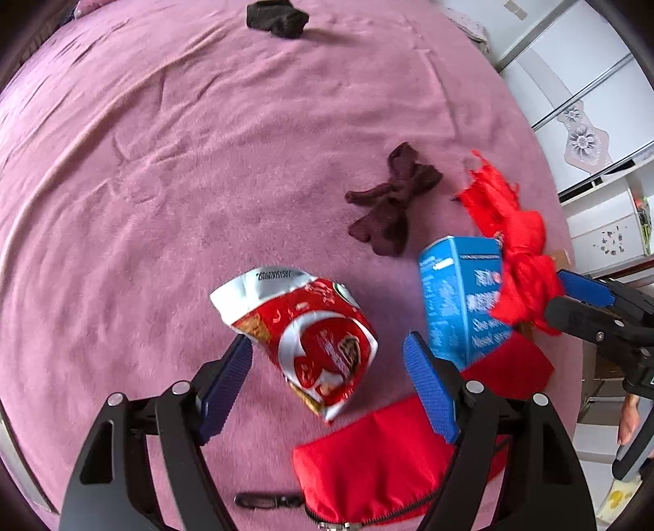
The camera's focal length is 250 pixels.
From the snack bag near [311, 339], how far is the dark socks near [388, 212]?
~93 millimeters.

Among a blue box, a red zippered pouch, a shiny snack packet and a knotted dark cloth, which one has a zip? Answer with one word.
Pouch

Give me the direct distance from the blue carton near [458, 302] to the pink bed near [204, 163].
~194 millimeters.

As seen in the photo, which lies farther from the camera: the snack bag near [311, 339] or the pink bed near [204, 163]?
The pink bed.

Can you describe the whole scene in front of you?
I'm looking down at a pink fabric surface with a snack packet, a blue box, a red zippered pouch and some bunched or knotted pieces of cloth on it. Gripper jaws reach in from the bottom and right edges. White cabinets or drawers with decorations stand in the background on the right.

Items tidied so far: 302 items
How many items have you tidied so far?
302 items

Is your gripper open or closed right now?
It's open

